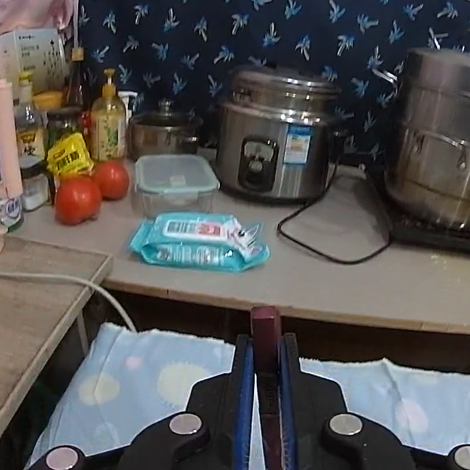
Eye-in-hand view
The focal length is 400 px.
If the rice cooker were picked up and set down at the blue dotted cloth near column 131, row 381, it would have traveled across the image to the left.
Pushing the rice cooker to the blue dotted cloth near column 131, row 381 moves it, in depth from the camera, closer
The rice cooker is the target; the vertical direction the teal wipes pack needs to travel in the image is up.
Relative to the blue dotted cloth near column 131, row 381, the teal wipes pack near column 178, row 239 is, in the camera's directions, 1.8 cm to the right, 15.2 cm up and 17.7 cm forward.
